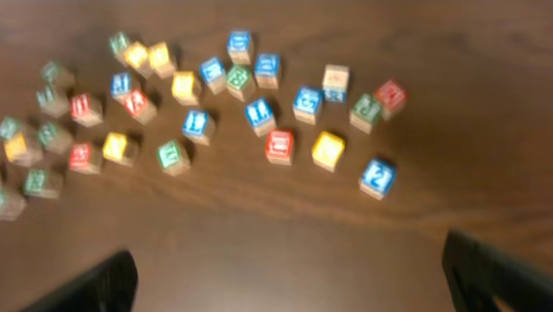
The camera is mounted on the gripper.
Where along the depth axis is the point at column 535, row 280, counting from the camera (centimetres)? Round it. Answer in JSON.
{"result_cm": 6}
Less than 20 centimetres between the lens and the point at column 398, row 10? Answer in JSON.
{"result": false}
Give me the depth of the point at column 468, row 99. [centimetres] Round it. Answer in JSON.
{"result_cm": 39}
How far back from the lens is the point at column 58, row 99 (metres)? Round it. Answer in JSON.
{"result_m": 0.47}
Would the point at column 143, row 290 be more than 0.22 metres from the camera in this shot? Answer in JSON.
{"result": true}
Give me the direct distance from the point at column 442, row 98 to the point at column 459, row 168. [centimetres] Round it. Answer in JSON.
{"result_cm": 10}
